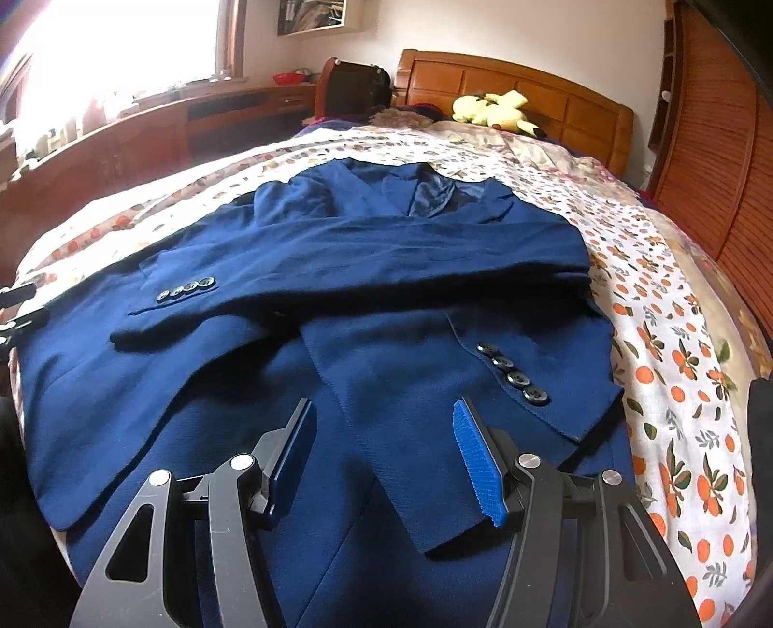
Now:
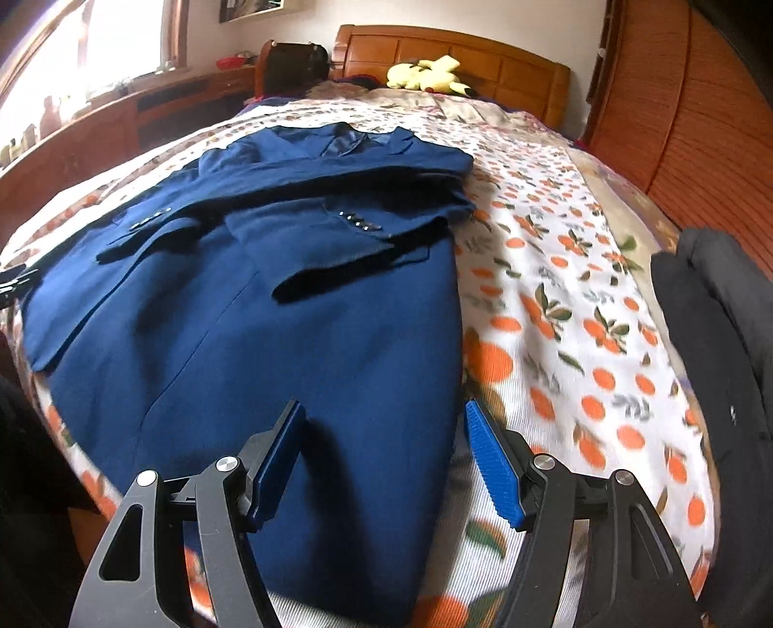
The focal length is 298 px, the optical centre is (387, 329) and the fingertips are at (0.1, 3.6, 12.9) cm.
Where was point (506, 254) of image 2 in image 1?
[638, 393]
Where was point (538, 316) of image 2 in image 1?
[668, 489]
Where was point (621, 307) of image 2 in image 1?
[723, 451]
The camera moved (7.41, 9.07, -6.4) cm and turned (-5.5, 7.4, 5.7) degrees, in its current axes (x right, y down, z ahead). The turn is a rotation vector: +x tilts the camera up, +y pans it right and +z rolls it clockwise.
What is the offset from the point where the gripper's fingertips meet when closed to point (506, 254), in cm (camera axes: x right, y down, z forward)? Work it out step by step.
Same point in image 1: (638, 393)
Lens distortion: too large to triangulate
Estimated depth ≈ 27.3 cm
Right of the camera ≈ 11.8 cm
Down from the camera ≈ -7.4 cm
From the fingertips = (right, down, depth) − fingertips = (11.8, -7.4, 27.3) − (0.1, 3.6, 12.9) = (11.7, -11.0, 14.4) cm
Between the fingers? no
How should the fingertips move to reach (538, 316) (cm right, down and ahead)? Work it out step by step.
Same point in image 1: (668, 489)
Lens distortion: too large to triangulate
Estimated depth ≈ 21.0 cm
Right of the camera ≈ 11.7 cm
Down from the camera ≈ -1.0 cm
From the fingertips = (right, down, depth) − fingertips = (11.7, -1.0, 21.0) − (0.1, 3.6, 12.9) = (11.6, -4.6, 8.1) cm
Between the fingers? no
